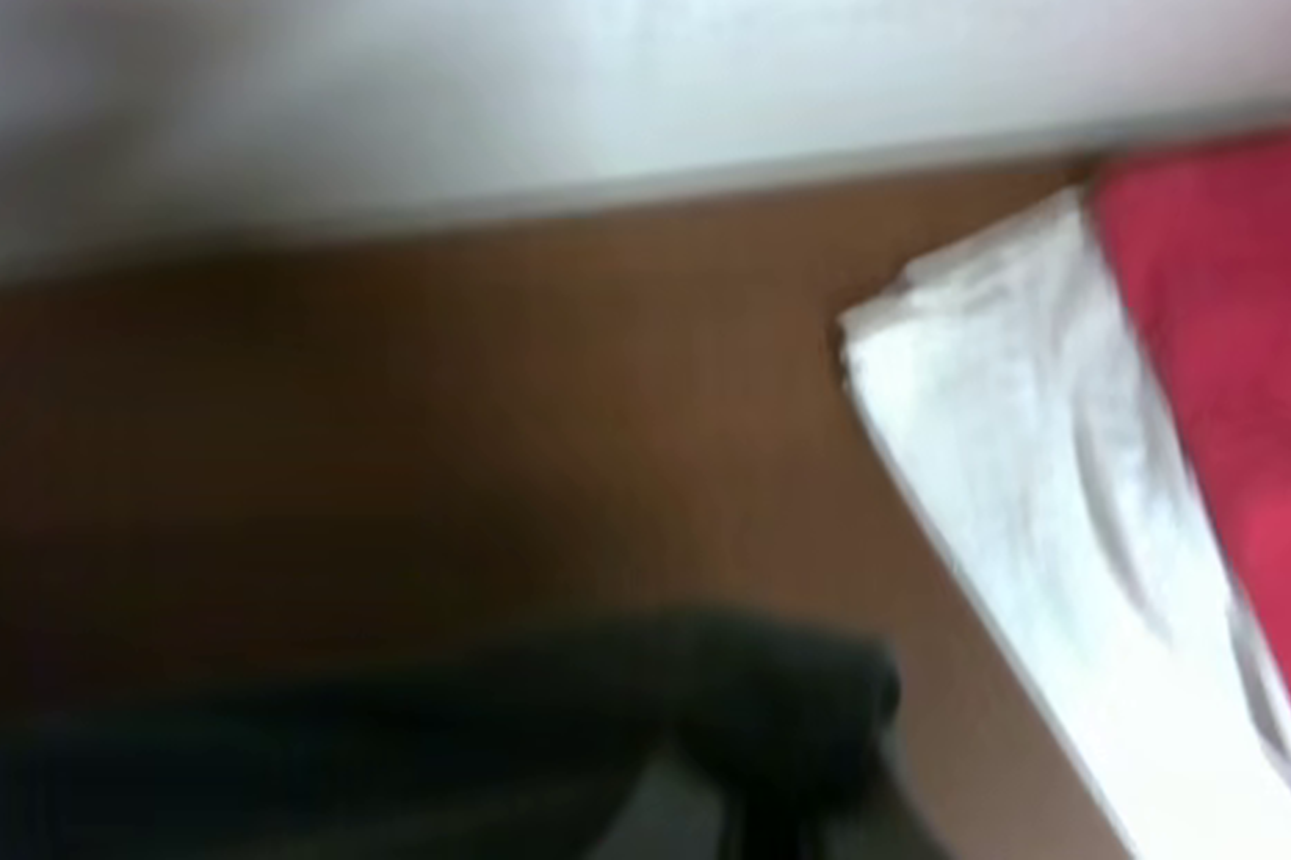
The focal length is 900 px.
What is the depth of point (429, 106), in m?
0.402
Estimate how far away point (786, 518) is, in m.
0.438
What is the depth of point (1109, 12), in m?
0.395
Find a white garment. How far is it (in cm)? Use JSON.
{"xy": [1010, 402], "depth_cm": 44.2}
